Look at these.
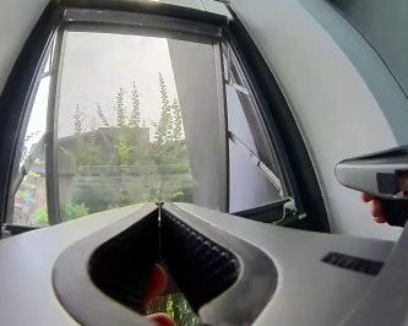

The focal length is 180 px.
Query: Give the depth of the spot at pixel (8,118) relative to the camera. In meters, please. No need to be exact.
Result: 0.24 meters
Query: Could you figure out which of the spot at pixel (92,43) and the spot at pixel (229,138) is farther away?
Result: the spot at pixel (229,138)
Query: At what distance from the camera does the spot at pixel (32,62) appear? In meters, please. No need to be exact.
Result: 0.29 meters
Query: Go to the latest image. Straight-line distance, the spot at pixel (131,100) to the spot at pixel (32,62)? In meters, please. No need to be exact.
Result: 0.36 meters
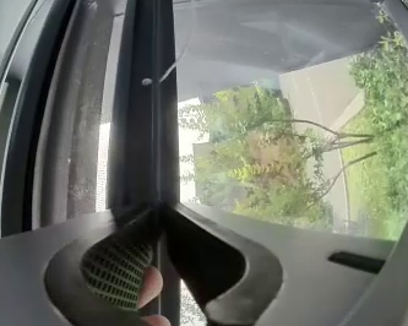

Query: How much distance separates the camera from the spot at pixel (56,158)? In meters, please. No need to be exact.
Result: 0.21 meters
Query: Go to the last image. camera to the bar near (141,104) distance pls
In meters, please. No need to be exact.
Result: 0.12 meters
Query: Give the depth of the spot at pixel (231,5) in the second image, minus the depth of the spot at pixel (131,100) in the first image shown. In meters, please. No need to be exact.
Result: -0.30 meters
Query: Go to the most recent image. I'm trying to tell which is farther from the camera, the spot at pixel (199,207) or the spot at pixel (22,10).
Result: the spot at pixel (22,10)
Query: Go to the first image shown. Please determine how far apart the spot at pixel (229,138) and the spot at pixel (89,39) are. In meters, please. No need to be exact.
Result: 0.69 meters
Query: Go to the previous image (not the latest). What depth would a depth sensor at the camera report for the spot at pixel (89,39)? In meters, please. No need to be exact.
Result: 0.50 meters
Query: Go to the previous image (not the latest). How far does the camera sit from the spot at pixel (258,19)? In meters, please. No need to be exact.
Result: 0.57 meters
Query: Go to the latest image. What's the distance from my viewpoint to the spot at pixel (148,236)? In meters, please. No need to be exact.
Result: 0.10 meters
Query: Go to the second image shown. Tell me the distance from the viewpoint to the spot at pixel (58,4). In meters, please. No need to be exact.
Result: 0.20 meters
